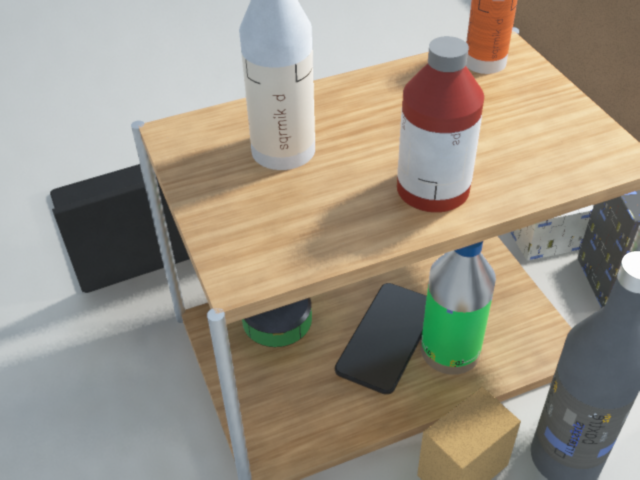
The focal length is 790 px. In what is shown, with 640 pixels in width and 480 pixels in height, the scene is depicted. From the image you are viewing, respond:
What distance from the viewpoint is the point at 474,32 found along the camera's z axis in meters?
0.806

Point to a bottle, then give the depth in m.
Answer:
(439, 130), 0.622 m

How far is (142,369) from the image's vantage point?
3.097ft

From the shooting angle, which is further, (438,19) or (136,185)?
(438,19)

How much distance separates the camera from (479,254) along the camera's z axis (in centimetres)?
81.3

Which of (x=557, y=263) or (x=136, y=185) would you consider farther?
(x=557, y=263)

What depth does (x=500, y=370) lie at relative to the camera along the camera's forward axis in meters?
0.914

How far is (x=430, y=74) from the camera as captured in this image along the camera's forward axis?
0.613 m

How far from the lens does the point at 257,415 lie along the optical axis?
879mm

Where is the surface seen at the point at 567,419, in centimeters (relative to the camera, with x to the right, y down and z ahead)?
(23.6, 17.1, 75.5)

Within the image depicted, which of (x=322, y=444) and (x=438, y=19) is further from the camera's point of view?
(x=438, y=19)

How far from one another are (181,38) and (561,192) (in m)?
0.954

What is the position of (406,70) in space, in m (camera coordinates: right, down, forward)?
(0.091, -0.179, 0.838)

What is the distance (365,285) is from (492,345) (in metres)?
0.176

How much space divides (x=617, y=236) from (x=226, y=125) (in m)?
0.478

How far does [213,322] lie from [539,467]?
16.83 inches

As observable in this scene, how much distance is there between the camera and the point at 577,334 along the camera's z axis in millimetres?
714

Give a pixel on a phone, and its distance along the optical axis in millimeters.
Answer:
(384,339), 938 millimeters

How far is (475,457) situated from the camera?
0.757 meters
